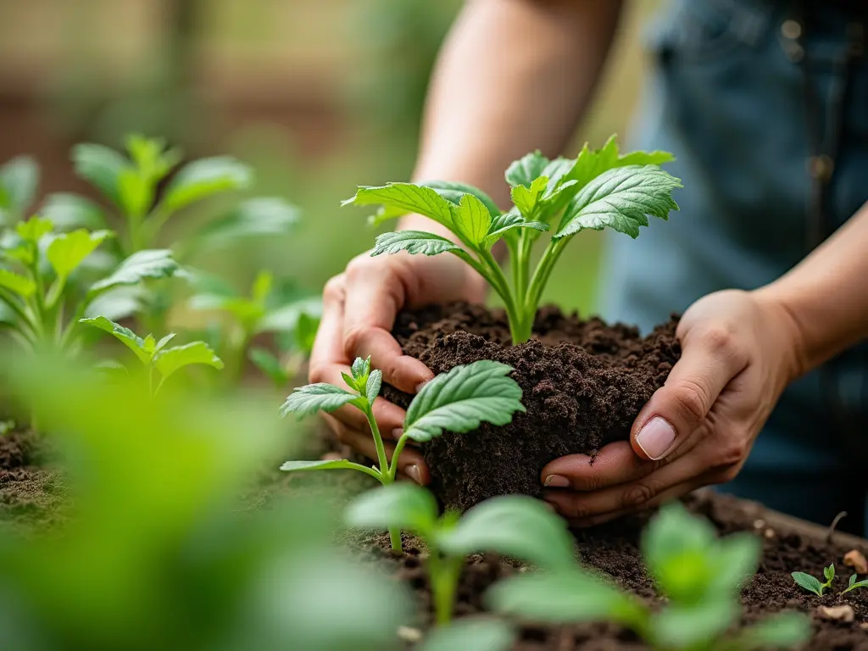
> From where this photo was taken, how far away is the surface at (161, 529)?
46 centimeters
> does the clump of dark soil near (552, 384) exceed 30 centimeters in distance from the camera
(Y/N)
Y
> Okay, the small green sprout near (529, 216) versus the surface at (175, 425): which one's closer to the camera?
The surface at (175, 425)
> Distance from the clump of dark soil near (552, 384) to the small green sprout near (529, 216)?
9 centimeters
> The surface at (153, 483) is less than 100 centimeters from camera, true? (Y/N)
Y
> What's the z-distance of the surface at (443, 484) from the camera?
69 centimeters
